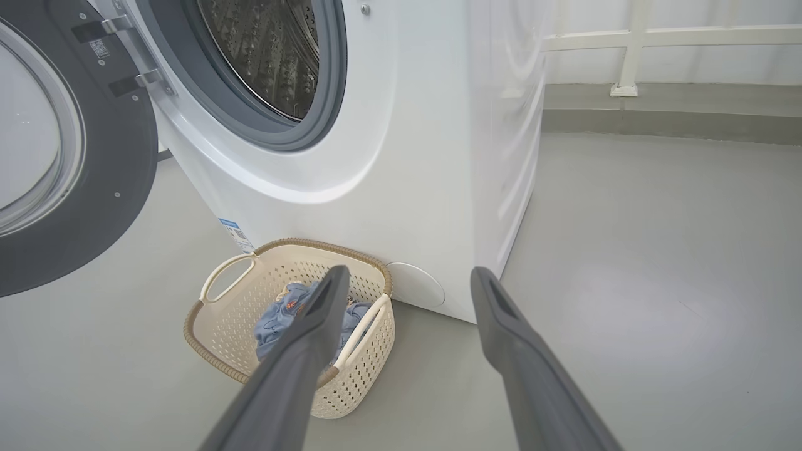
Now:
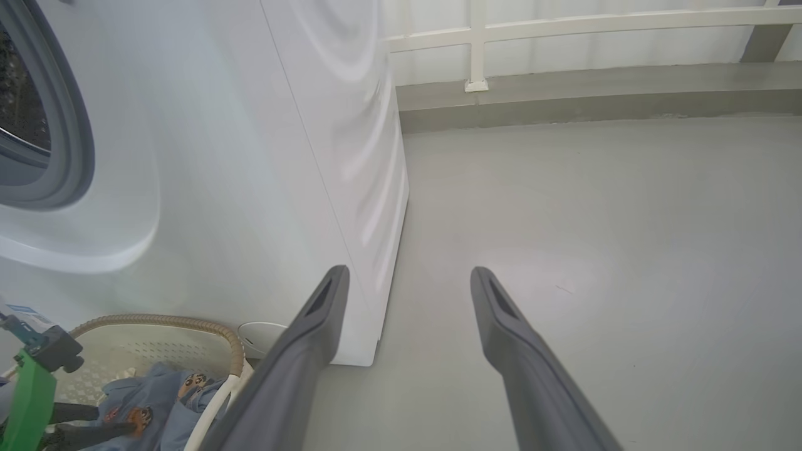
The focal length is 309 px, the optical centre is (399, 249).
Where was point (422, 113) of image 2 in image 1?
[560, 113]
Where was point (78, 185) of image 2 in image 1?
[314, 138]
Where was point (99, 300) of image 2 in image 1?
[292, 225]
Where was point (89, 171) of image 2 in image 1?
[327, 130]
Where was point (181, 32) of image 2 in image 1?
[442, 43]
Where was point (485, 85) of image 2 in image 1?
[634, 91]
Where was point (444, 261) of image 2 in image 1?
[559, 255]
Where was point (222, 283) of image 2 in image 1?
[390, 225]
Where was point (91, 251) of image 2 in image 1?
[302, 188]
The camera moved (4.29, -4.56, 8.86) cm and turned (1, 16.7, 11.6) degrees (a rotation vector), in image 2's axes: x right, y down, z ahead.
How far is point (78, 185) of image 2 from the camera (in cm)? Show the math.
In image 1: (314, 138)
Lens distortion: too large to triangulate
Depth ≈ 27.1 cm
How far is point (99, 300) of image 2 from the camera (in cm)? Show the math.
In image 1: (292, 225)
Lens distortion: too large to triangulate
Depth ≈ 38.6 cm
